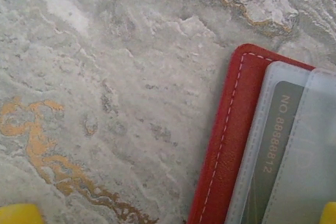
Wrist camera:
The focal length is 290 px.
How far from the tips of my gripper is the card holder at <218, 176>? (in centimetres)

Estimated at 1.9 cm.

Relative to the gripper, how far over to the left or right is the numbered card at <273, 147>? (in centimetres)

3.2 cm right to line up with the numbered card at <273, 147>.

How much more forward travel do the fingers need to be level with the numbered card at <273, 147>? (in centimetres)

Something like 1.3 cm.

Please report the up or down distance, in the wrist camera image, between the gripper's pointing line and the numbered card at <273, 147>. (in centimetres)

Jog 2.0 cm up.

